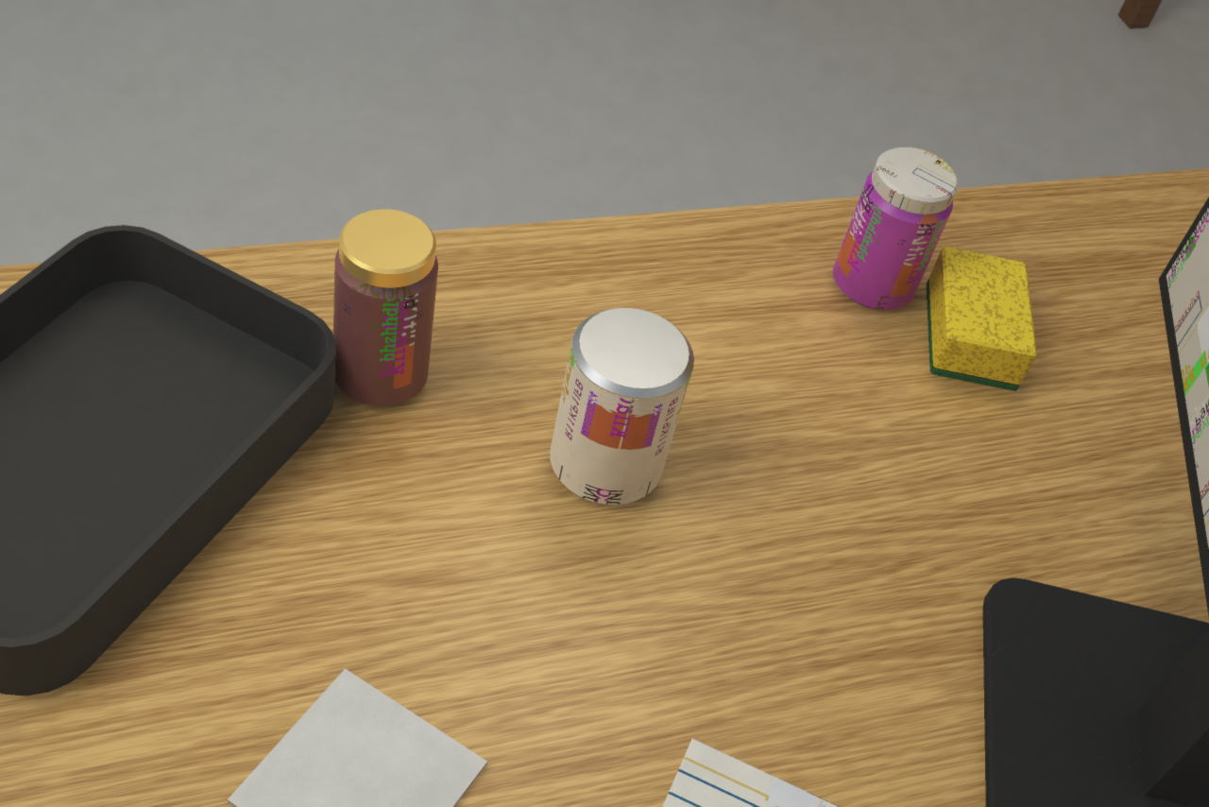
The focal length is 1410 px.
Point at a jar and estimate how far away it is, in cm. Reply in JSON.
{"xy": [895, 228], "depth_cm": 99.8}
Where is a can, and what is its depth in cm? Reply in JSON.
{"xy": [620, 404], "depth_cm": 82.2}
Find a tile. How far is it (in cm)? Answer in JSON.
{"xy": [361, 757], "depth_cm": 75.2}
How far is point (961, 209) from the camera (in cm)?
116.1
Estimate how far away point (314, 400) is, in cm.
87.5
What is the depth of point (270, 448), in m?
0.85
